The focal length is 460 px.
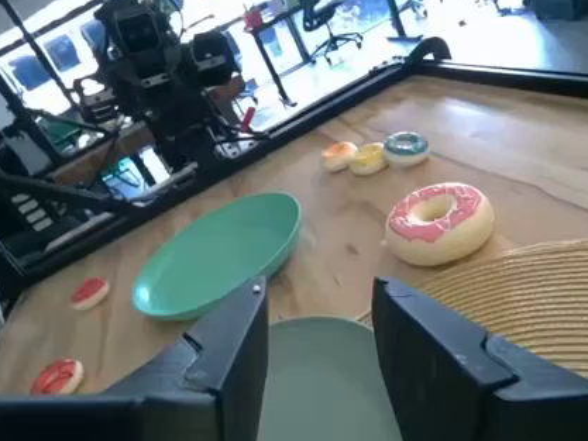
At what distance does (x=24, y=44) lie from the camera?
2.937 meters

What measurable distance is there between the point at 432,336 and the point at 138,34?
1.800ft

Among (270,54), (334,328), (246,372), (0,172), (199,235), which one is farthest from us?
(270,54)

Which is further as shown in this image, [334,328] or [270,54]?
[270,54]

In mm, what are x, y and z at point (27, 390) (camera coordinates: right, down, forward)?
(-268, 172, 452)

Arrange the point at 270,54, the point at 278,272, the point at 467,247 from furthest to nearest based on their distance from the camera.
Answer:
1. the point at 270,54
2. the point at 278,272
3. the point at 467,247

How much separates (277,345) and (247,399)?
9.96 inches

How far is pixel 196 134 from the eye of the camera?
715mm

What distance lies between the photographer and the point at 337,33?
4.070 meters

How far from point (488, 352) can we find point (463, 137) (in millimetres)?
471

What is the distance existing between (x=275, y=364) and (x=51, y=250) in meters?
0.599

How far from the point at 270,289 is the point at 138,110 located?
34.0cm

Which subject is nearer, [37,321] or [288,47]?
[37,321]

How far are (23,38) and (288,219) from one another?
3.183 meters

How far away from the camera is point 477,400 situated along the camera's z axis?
0.062 meters

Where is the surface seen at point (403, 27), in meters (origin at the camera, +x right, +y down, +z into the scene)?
(1.008, -1.771, 4.238)

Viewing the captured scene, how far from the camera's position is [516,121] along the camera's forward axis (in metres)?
0.479

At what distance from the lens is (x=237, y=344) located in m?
0.071

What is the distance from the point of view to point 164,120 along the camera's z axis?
685 millimetres

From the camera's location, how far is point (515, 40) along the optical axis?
353.9 cm

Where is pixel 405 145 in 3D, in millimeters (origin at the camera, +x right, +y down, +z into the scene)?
(118, -79, 490)

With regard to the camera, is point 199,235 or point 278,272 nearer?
point 278,272

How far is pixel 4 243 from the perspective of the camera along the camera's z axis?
0.745 m
